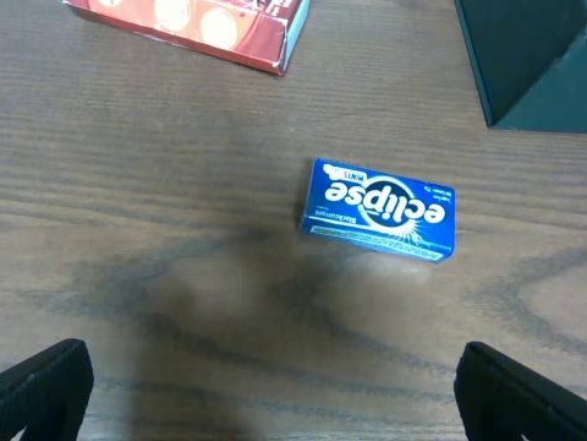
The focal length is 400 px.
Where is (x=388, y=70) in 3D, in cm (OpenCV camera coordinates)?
(6.3, -10.1, 27.1)

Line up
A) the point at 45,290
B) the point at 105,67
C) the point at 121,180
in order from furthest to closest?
1. the point at 105,67
2. the point at 121,180
3. the point at 45,290

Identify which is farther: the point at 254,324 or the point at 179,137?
the point at 179,137

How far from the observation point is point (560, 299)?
0.220 m

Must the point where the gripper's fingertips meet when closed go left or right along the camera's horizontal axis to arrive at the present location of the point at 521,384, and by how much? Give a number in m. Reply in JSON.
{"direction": "right", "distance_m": 0.048}

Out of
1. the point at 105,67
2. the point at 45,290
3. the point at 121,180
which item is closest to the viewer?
the point at 45,290

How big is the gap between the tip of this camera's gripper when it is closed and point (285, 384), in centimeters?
9.9

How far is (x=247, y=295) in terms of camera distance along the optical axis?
19.8 cm

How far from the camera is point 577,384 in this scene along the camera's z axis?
8.00 inches

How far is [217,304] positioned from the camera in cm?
19.4

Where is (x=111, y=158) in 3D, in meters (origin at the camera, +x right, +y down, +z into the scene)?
(-0.103, -0.035, 0.218)

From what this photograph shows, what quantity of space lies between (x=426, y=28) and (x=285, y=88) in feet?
0.399

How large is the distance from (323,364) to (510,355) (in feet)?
0.314

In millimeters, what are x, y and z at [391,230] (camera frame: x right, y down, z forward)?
(48, 5, 199)

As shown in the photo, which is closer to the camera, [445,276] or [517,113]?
[445,276]

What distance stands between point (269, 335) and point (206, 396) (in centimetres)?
4.0

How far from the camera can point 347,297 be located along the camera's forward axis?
0.205 metres

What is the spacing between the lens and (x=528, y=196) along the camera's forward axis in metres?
0.245

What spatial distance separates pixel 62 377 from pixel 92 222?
135 millimetres

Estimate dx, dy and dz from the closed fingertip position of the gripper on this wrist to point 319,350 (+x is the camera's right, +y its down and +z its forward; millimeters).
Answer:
(19, 29, 97)

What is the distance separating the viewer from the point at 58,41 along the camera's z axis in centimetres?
24.5

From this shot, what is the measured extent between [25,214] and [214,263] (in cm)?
10.3

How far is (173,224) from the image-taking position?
8.16 inches

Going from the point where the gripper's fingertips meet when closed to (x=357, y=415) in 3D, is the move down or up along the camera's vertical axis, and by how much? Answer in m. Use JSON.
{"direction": "down", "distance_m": 0.056}

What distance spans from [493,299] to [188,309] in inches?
6.23

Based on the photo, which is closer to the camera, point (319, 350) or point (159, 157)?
point (319, 350)

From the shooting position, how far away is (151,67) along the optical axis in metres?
0.246
